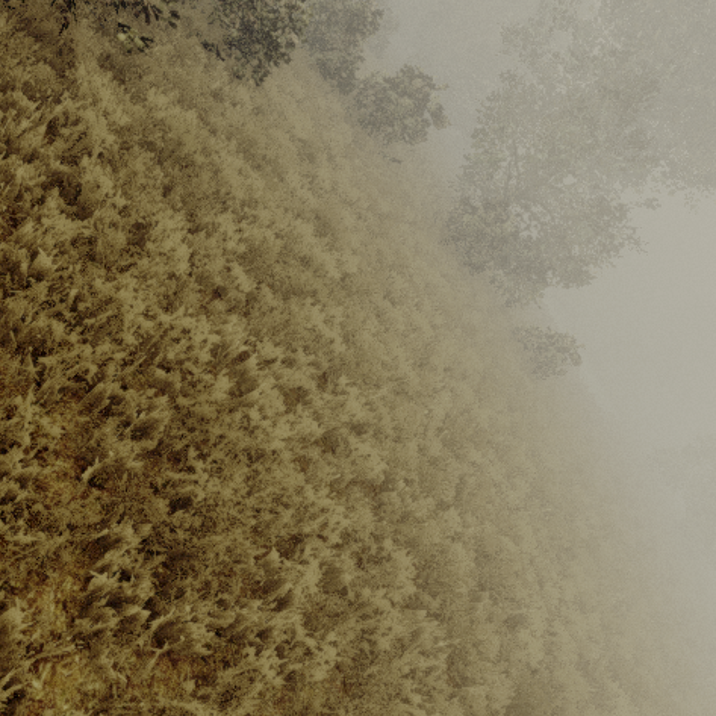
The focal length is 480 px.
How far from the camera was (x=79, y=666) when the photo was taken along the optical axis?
296cm

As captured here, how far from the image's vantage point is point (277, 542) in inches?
191

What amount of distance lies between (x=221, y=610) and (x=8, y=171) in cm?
425

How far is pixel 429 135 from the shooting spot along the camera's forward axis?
3335 centimetres

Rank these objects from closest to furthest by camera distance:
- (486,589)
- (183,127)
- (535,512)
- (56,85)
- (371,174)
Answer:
(56,85)
(183,127)
(486,589)
(535,512)
(371,174)

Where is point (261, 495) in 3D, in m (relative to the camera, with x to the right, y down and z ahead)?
(-0.94, 1.33, 4.58)

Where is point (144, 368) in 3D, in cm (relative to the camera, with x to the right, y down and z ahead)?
(-207, 11, 460)

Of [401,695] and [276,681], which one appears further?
[401,695]

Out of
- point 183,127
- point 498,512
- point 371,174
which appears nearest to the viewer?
point 183,127

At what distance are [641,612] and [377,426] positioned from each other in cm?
1245

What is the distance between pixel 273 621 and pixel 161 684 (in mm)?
913

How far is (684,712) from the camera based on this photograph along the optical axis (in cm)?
1215

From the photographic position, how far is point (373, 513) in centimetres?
588

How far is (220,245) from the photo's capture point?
6325 mm

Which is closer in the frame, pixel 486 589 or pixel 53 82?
pixel 53 82

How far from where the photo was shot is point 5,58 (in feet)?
15.4

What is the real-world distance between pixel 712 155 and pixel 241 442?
73.9 ft

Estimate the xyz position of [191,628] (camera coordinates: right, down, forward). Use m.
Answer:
(-1.17, 1.90, 3.29)

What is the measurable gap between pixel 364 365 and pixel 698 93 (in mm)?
17679

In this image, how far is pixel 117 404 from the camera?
408 cm

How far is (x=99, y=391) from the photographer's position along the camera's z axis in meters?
3.85

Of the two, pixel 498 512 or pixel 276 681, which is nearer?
pixel 276 681
